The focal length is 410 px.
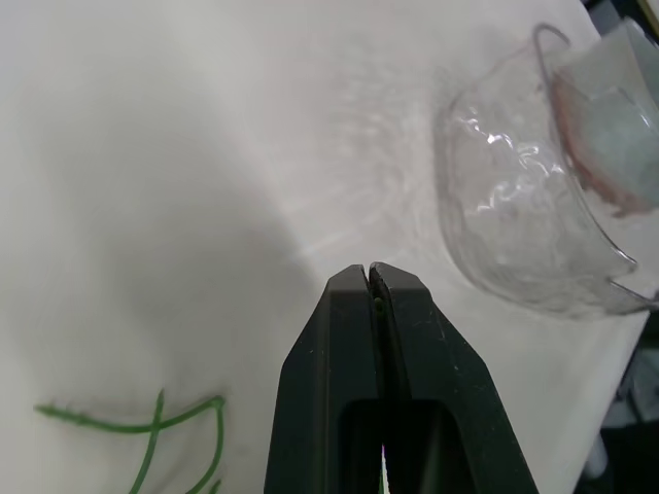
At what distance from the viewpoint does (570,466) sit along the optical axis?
0.215m

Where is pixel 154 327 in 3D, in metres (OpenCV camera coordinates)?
(-0.055, 0.026, 0.126)

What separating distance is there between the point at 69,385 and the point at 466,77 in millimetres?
309

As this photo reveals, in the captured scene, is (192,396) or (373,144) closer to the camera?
(192,396)

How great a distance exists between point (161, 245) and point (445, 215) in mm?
158

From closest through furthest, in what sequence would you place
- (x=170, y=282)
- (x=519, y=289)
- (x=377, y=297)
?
(x=377, y=297) → (x=170, y=282) → (x=519, y=289)

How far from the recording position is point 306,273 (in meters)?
0.165

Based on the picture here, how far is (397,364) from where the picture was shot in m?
0.062

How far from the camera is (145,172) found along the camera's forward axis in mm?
142

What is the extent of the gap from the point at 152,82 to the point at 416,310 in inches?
5.55

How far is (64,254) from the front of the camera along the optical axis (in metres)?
0.119

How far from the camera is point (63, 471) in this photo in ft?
0.334

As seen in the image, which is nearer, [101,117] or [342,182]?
[101,117]

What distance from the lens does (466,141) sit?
27.2 cm

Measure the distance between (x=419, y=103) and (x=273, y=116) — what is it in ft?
0.368

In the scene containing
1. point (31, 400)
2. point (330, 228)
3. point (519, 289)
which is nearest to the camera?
point (31, 400)

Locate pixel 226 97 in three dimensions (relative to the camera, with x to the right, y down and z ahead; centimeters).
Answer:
(-4.6, -6.4, 17.5)

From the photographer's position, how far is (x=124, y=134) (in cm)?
14.3

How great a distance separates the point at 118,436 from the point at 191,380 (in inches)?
0.94

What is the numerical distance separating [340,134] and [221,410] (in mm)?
142

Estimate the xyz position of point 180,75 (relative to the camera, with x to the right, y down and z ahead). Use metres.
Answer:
(-0.062, -0.070, 0.165)

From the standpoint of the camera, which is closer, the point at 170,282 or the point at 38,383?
the point at 38,383

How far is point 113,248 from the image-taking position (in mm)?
127
